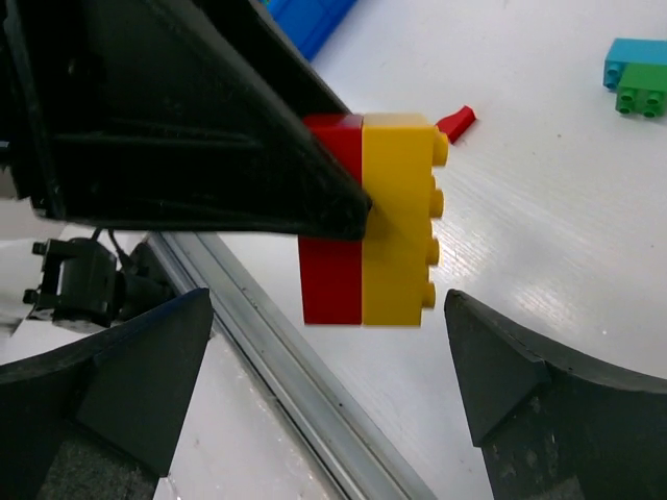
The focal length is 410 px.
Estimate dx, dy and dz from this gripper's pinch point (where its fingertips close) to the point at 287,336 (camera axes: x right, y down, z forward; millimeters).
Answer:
(-50, 71, 260)

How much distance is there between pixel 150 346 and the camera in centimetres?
10.3

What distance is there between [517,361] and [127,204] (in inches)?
4.16

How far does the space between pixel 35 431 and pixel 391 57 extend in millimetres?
455

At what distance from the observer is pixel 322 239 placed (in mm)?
122

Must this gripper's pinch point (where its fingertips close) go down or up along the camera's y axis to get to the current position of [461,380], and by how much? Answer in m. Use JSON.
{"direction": "down", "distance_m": 0.024}

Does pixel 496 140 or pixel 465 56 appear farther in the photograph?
pixel 465 56

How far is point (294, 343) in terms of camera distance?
403 millimetres

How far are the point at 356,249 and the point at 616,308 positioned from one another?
24.6cm

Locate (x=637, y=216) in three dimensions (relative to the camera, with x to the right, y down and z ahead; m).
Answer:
(0.210, -0.022, 0.288)

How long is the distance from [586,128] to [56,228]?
0.754 metres

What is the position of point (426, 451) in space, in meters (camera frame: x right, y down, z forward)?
(0.065, 0.158, 0.313)

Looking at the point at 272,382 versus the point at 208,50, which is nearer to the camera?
the point at 208,50

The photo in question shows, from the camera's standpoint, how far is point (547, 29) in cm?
36.2

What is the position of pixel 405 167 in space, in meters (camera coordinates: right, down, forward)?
(0.017, -0.021, 0.110)

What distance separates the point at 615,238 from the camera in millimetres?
291

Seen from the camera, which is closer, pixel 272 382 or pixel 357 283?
pixel 357 283

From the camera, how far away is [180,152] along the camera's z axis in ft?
0.347

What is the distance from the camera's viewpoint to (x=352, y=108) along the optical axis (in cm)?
44.7

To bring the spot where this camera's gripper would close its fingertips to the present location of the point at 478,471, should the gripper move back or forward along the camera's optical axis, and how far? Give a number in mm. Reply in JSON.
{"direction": "forward", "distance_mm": 143}

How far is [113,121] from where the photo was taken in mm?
106

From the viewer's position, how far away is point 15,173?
10.1 cm

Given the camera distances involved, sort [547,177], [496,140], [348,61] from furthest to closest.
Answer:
[348,61], [496,140], [547,177]

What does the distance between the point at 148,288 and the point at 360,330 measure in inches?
10.51

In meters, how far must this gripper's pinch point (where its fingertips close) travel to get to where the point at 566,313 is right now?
0.223

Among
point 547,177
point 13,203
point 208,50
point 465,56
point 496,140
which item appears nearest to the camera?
point 208,50

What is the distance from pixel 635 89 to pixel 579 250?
0.119 metres
